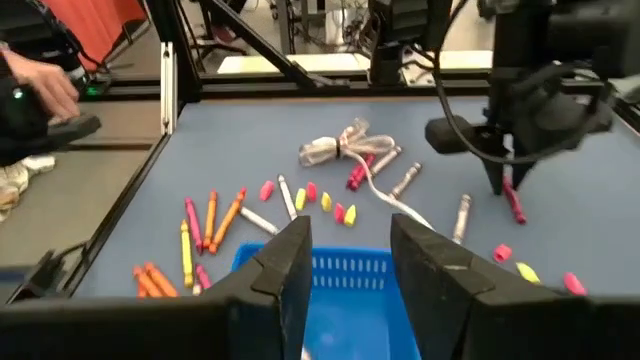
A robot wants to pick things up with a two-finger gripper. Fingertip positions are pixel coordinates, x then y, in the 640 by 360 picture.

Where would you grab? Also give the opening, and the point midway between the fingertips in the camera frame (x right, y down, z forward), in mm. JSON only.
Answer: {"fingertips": [[283, 209], [327, 190]], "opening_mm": 62, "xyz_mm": [-15, 25, 406]}

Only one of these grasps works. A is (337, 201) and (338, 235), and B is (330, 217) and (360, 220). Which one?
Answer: B

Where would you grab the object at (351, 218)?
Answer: [[331, 223], [358, 207]]

